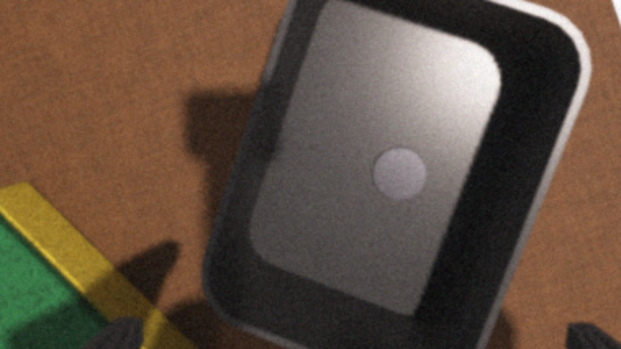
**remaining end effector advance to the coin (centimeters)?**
8.6cm.

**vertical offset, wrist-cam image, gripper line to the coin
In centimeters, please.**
Up by 0.7cm.

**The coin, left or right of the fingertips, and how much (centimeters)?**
Right by 2.2cm.

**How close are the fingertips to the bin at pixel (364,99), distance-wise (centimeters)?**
10.0cm.

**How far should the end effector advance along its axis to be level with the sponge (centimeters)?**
6.2cm.

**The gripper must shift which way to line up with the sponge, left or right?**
Left.

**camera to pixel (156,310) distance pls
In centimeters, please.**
23.2cm.

